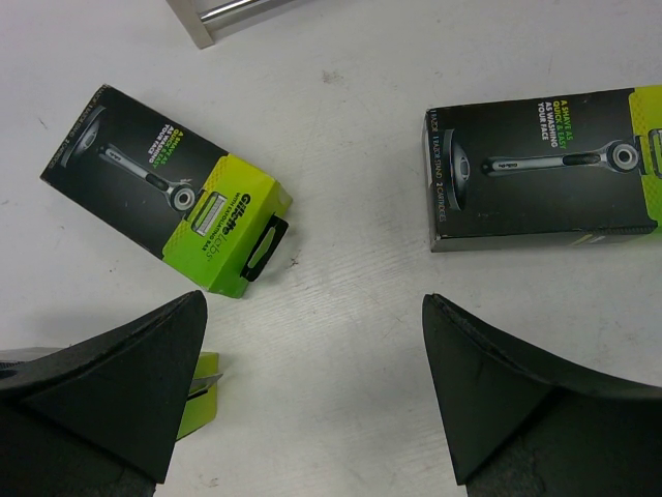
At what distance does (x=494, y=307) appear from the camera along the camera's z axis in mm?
312

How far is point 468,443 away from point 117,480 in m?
0.08

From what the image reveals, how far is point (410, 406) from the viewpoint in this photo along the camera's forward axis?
1.015 ft

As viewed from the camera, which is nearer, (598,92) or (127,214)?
(598,92)

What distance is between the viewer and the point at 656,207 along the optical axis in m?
0.26

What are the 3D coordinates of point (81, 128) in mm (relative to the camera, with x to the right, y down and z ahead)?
(-205, -103, 332)

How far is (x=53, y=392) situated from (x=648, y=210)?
0.32 metres

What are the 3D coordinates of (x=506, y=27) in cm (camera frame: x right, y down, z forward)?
(15.3, -19.5, 34.7)

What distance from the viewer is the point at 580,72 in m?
0.33

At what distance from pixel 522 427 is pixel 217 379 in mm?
278

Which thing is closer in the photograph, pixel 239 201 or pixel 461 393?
pixel 461 393

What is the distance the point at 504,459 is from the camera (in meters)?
0.08

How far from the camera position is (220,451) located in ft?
1.07

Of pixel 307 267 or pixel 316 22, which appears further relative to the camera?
pixel 316 22

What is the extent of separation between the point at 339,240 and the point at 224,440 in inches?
7.36

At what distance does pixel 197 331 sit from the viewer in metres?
0.14

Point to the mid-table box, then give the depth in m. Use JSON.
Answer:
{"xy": [543, 166], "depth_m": 0.269}

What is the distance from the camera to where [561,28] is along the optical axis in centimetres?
33.9
